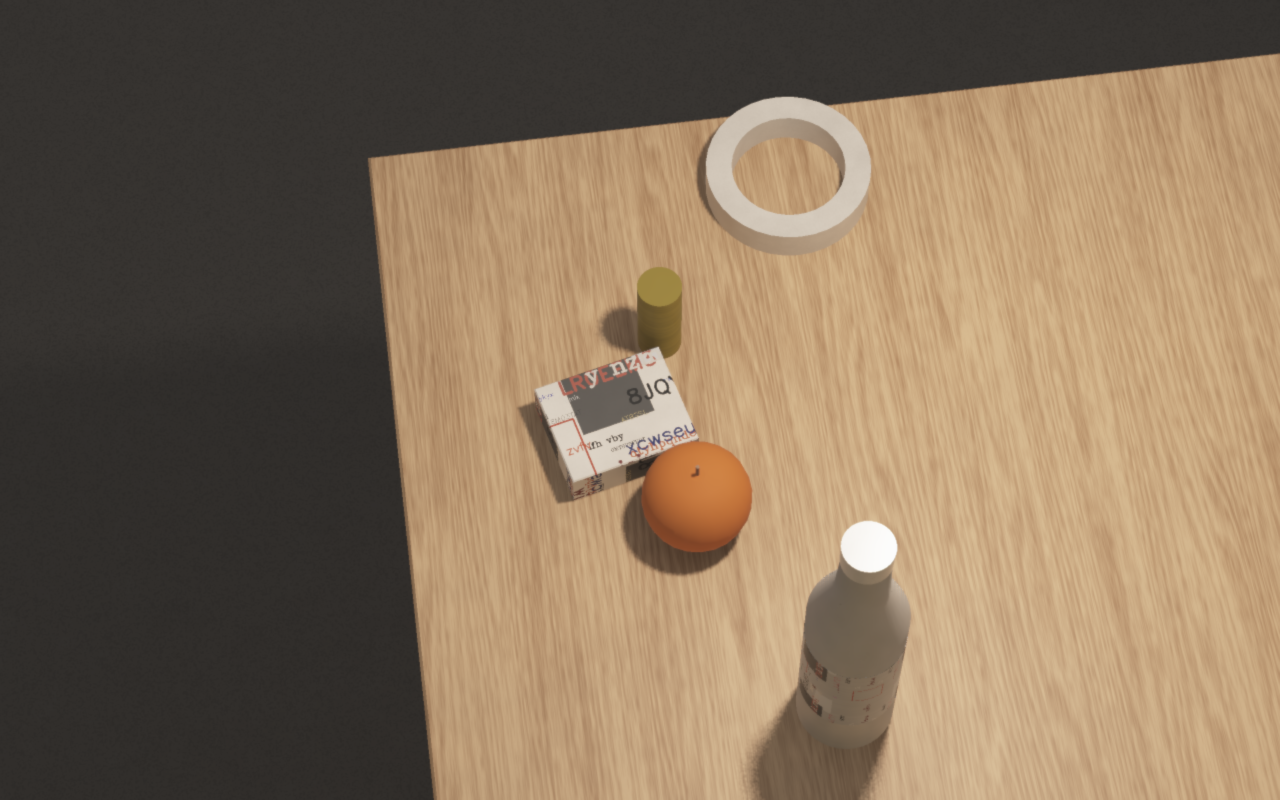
The box at pixel x=613, y=421 lies at a distance from the bottle at pixel x=854, y=643 of about 0.3 meters.
distance from point x=694, y=445 to the cylinder at pixel x=659, y=311 is roughly 0.1 meters
From the viewpoint of this photo, the box at pixel x=613, y=421 is 1.8 meters away.
